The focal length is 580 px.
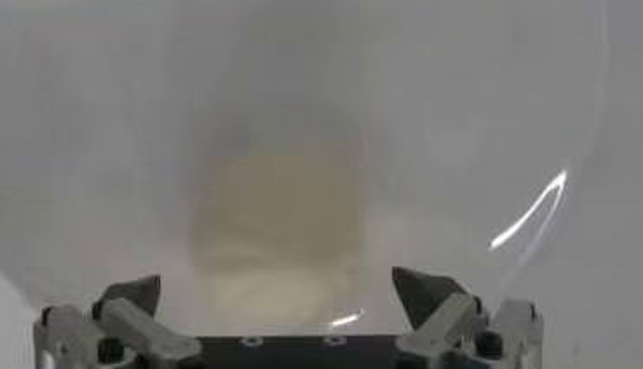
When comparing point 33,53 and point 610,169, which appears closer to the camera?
point 33,53

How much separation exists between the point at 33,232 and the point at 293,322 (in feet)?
0.418

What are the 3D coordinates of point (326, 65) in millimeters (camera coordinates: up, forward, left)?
(56, 269, -2)

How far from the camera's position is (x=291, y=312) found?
0.281 m

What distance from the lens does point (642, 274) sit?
1.163ft

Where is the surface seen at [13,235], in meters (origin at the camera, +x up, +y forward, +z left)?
(-0.022, 0.228, 0.129)

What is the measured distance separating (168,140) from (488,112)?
16.1 cm

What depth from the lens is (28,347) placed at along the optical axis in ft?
0.804

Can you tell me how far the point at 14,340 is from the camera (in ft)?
0.798

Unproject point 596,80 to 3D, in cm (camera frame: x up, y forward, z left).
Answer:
(5.5, 31.7, -14.3)

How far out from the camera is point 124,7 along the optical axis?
234mm

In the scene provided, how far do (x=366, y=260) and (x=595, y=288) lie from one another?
14.3 centimetres

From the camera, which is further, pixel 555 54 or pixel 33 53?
pixel 555 54

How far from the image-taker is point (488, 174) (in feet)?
1.000

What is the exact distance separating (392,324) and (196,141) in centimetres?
13.7

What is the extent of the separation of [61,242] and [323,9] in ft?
0.515

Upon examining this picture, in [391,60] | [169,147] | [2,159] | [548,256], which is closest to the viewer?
[2,159]

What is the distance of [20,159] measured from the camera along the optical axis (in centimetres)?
22.6

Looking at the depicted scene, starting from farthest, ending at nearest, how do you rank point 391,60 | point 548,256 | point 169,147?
1. point 548,256
2. point 391,60
3. point 169,147

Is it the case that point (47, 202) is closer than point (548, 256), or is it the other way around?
point (47, 202)

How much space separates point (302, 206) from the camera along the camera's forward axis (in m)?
0.275

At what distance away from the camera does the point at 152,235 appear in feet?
0.827

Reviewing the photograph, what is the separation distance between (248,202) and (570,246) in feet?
0.605
